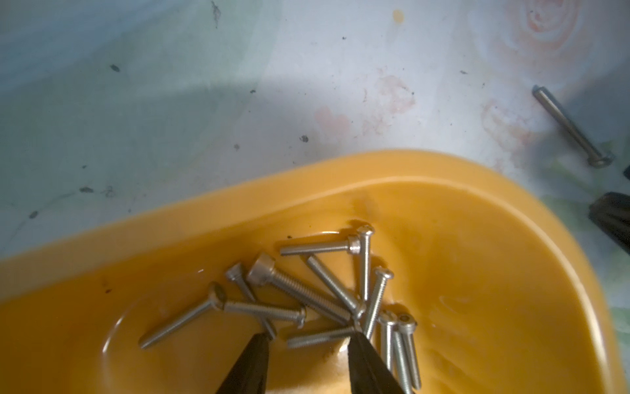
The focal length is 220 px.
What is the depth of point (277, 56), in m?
0.10
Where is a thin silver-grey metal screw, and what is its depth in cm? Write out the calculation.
Position in the image: (263, 274)
Edges: (253, 265), (330, 318)
Size in pixels = sqrt((330 - 253)^2 + (318 - 265)^2) = 93 px
Actual size ≈ 4.0 cm
Distance from the camera = focal length * actual size / size in pixels = 220 * 4.0 / 93 = 9.5 cm
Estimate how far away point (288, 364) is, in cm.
9.8
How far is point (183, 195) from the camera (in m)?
0.09
